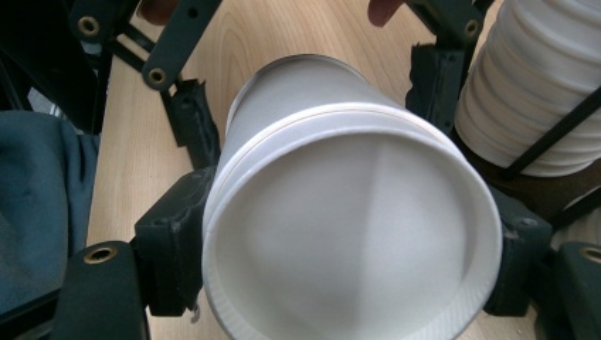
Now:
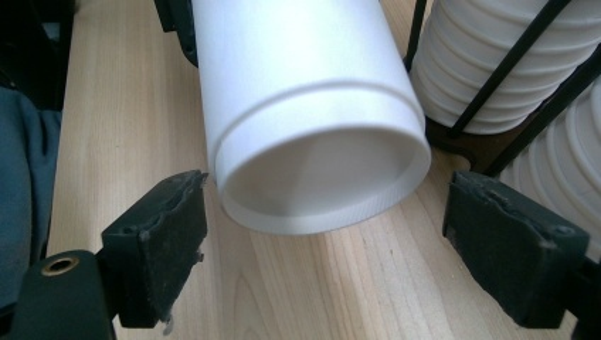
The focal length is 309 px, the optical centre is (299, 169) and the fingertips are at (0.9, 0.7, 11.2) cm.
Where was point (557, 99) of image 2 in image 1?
out of view
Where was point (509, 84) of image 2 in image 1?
[582, 128]
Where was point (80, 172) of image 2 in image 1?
[114, 201]
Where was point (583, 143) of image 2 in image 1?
out of view
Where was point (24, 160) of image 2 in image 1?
[63, 190]
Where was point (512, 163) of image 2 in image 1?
[586, 218]
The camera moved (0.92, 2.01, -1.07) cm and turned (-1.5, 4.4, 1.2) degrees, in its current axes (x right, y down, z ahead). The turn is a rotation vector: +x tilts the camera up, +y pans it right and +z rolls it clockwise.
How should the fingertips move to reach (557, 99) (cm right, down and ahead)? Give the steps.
Match in image 1: out of view, so can't triangulate
Estimated depth ≈ 13.1 cm
Right of the camera = (x - centre x) * depth / focal length = (557 - 299) * 13.1 / 309 = 10.9 cm
Down from the camera = (y - centre y) * depth / focal length = (99 - 169) * 13.1 / 309 = -3.0 cm
Offset = (right, down, depth) - fingertips = (10.9, -3.0, 13.1) - (0.9, 0.7, 11.2) = (10.0, -3.7, 1.9) cm
Would the fingertips close on that exact spot? no
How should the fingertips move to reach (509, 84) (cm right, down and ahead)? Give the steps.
Match in image 1: (582, 128)
Lens distortion: small
With the camera's turn undone = (582, 128) rotated by (1.5, -4.4, -1.2) degrees = (541, 117)
Disparity in y = 117 - 84 = 33 px
Pixels from centre = 117 - 169 = -52 px
Depth = (focal length * move down - pixels from centre * move ahead) / disparity = (309 * 2.01 - (-52) * (-1.07)) / 33 = (621.09 - 55.64) / 33 = 565.45 / 33 = 17.1 cm
Right of the camera = (x - centre x) * depth / focal length = (509 - 299) * 17.1 / 309 = 11.6 cm
Down from the camera = (y - centre y) * depth / focal length = (84 - 169) * 17.1 / 309 = -4.7 cm
Offset = (right, down, depth) - fingertips = (11.6, -4.7, 17.1) - (0.9, 0.7, 11.2) = (10.7, -5.4, 5.9) cm
Would the fingertips close on that exact spot? no
